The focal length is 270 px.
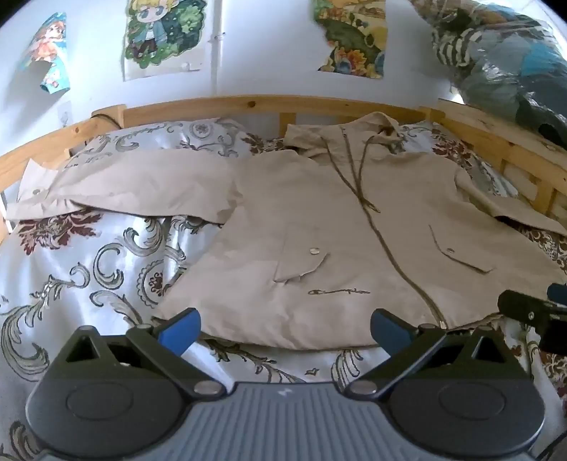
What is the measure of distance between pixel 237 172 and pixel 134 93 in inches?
18.62

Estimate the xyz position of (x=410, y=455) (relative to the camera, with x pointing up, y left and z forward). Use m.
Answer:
(-0.043, -0.025, 0.033)

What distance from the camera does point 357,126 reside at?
664 millimetres

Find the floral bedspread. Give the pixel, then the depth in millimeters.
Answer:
[86,270], 250 millimeters

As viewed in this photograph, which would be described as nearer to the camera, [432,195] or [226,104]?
[432,195]

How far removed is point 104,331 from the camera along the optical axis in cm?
20.1

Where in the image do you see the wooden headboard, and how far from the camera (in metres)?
[247,104], 0.689 metres

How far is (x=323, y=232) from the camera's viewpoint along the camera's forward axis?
17.17 inches

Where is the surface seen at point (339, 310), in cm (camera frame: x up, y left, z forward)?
(-8.8, -6.2, 28.0)

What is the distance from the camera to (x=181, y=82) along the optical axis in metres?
0.669

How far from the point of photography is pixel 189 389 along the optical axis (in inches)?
2.18

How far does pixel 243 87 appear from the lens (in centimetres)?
71.6

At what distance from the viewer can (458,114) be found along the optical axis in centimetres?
69.2

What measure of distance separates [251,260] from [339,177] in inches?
12.70

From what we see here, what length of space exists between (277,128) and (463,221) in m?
0.562

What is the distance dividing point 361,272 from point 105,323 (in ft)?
1.042

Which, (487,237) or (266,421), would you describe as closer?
(266,421)

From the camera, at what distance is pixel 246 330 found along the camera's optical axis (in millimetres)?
245

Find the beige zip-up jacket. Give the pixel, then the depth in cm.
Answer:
[319, 227], 44.6 cm

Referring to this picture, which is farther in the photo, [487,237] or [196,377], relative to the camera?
[487,237]
